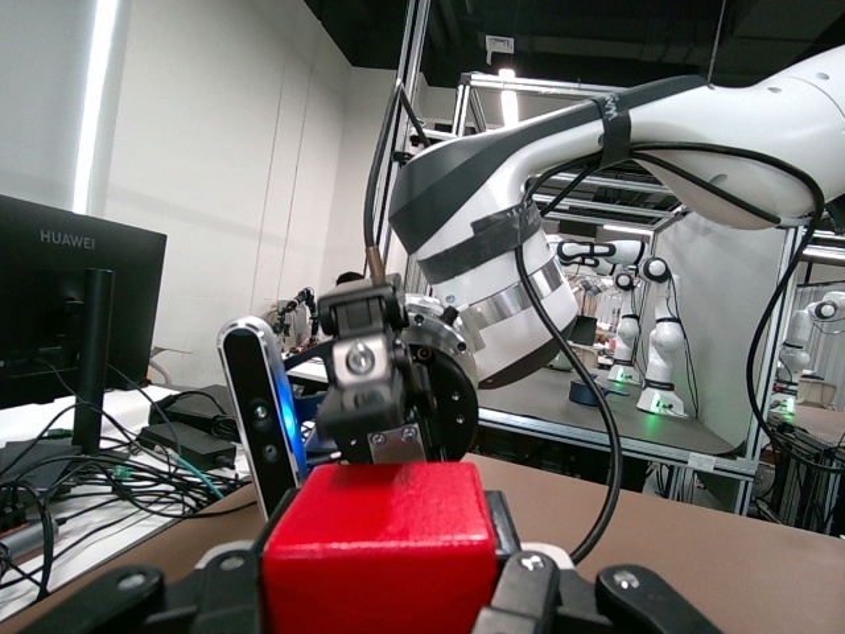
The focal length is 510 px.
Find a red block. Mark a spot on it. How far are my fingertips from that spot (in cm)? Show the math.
Where the fingertips would meet: at (394, 516), depth ≈ 16.4 cm
Red block: at (379, 547), depth ≈ 10.7 cm
Forward = object depth − fingertip depth = 10.7 − 16.4 = -5.7 cm
Right of the fingertips ≈ 0.0 cm
Down from the fingertips ≈ -1.5 cm
Total distance = √(forward² + right² + down²) = √((-5.7)² + 0.0² + (-1.5)²) = 5.9 cm
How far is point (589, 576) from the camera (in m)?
0.765
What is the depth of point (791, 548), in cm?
99.8
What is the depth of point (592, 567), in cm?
79.4
